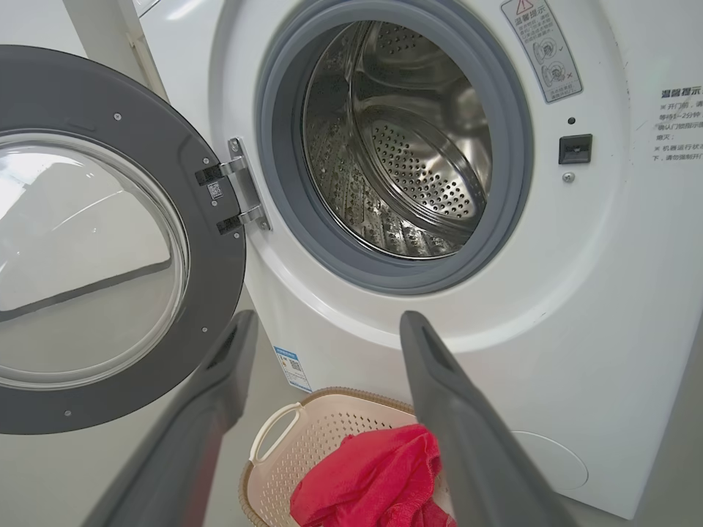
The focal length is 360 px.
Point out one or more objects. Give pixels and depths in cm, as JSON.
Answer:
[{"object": "basket", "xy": [282, 447], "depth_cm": 48.8}, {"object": "drum", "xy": [405, 153], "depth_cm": 63.2}]

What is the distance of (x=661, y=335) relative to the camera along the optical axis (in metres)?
0.290

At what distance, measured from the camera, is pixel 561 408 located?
1.228 feet

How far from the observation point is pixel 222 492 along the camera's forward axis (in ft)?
1.840

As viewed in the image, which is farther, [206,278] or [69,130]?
[206,278]

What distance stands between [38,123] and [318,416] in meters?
0.498

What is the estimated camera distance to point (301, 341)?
23.64 inches

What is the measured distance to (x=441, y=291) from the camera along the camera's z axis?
1.372 feet

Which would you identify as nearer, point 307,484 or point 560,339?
point 560,339

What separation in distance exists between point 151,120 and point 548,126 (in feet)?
1.304

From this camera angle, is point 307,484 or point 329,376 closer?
point 307,484

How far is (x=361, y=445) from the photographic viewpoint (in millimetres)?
424

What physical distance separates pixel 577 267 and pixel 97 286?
19.28 inches

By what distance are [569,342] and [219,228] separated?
1.351 feet

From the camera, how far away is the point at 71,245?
367 millimetres

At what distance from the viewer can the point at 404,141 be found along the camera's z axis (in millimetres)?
622

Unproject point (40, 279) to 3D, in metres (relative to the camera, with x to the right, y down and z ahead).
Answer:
(-0.338, 0.017, 0.358)

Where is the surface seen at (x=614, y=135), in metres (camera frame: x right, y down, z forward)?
(0.180, -0.088, 0.258)
